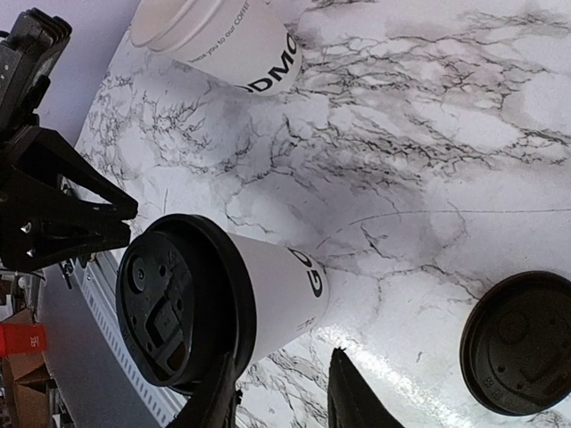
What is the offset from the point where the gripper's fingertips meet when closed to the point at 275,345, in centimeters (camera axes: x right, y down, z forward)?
(-0.3, 1.3, 4.6)

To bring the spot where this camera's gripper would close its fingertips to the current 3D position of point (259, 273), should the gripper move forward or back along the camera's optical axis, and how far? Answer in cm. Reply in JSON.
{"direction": "forward", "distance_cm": 3.8}

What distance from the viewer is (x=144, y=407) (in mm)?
320

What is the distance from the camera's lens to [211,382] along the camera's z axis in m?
0.073

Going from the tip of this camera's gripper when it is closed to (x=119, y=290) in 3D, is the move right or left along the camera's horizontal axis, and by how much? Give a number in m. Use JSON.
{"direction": "left", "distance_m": 0.084}

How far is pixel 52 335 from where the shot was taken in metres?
0.566

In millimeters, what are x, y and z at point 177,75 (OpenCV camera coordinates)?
(-131, -177, 360)

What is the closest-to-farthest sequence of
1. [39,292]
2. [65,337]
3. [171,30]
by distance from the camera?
[171,30], [65,337], [39,292]

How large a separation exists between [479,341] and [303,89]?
22.4 centimetres

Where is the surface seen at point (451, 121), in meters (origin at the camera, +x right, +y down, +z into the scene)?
(0.113, -0.059, 0.175)

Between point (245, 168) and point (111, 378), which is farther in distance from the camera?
point (111, 378)

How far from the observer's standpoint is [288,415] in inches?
8.24

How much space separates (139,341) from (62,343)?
0.607 meters

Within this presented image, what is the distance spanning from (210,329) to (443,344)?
0.142 meters

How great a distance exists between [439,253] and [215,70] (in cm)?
20.0

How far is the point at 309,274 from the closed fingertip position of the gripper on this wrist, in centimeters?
9.2

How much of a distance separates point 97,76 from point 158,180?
1.368ft

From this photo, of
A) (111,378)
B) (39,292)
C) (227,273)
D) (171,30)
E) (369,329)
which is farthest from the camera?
(39,292)

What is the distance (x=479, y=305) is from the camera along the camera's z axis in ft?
0.484

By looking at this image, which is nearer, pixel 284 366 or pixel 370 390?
pixel 370 390

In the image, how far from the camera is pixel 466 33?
0.558ft

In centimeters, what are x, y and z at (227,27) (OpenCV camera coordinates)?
(-3.2, -11.7, 17.1)

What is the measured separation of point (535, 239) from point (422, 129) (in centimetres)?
10.2

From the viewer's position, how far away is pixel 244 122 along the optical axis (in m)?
0.276

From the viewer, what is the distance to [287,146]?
0.245 metres

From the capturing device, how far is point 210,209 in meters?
0.285

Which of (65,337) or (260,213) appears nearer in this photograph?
(260,213)
